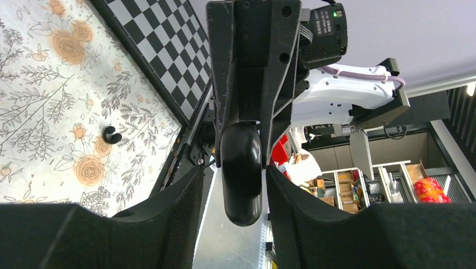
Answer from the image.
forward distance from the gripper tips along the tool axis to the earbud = 0.148m
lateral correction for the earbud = left
